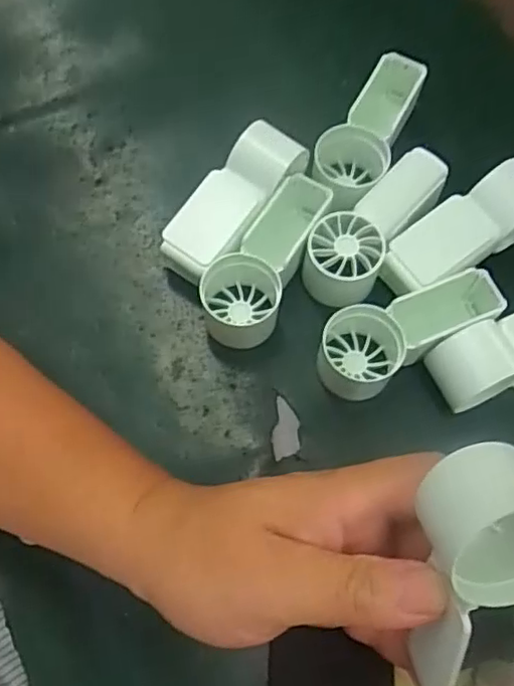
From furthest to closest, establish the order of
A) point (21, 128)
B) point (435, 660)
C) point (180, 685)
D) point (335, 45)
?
point (335, 45) > point (21, 128) > point (180, 685) > point (435, 660)

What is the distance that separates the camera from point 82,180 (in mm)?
380

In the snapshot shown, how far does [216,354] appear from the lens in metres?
0.34

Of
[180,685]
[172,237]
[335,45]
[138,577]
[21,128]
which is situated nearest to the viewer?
[138,577]

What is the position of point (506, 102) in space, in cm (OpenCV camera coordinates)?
(14.8, -14.2, 40.1)

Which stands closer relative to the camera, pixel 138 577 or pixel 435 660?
pixel 435 660

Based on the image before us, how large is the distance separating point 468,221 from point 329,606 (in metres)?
0.22

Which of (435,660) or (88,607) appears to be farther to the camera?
(88,607)

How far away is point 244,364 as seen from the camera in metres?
0.34

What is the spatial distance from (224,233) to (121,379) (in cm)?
9.3

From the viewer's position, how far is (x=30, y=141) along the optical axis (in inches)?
15.29

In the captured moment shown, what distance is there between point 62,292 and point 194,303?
7.1cm

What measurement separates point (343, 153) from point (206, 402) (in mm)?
165

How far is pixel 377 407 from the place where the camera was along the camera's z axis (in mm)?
334

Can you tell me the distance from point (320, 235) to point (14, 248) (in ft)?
0.55

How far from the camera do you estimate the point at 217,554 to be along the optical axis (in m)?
0.21

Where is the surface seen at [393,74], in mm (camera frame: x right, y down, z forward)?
(80, -156, 395)

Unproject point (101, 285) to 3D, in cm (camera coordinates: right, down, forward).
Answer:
(-8.5, -3.1, 35.4)

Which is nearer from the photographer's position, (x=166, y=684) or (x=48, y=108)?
(x=166, y=684)

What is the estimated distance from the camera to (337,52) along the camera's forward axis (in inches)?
29.08

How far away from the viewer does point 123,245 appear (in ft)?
1.20

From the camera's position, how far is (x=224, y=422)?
1.074 ft

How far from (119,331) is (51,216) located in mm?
81
